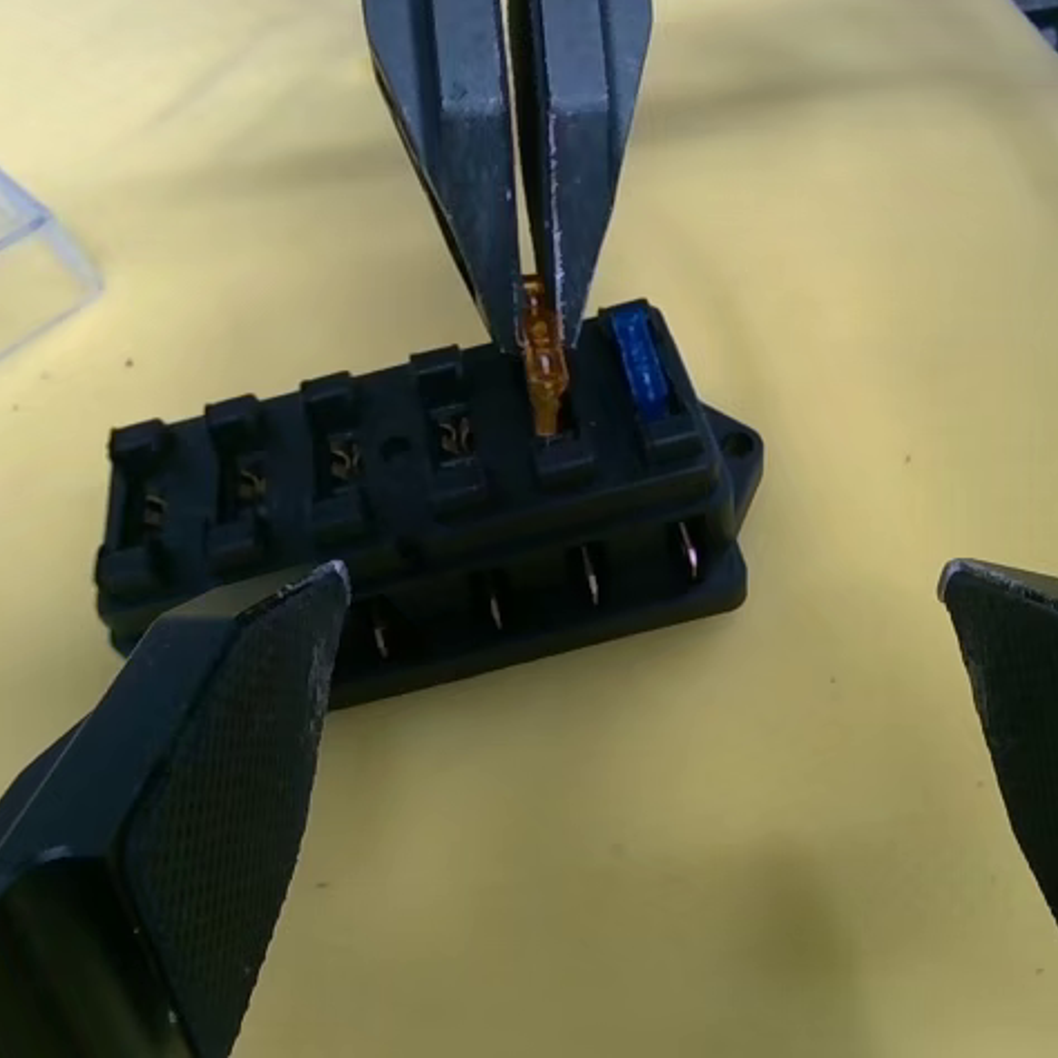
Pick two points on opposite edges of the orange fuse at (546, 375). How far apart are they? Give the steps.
Physical size ~ 2.3 cm
Edges: (537, 272), (552, 437)
Apparent size = sqrt((552 - 537)**2 + (437 - 272)**2) = 166 px
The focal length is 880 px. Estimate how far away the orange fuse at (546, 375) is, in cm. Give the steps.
Distance = focal length * physical size / apparent size = 880 * 2.3 / 166 = 12.2 cm
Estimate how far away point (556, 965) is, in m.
0.111
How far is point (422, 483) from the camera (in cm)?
12.8
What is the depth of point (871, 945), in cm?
10.6
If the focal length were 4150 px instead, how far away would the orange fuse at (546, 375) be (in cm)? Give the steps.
Distance = focal length * physical size / apparent size = 4150 * 2.3 / 166 = 57.5 cm
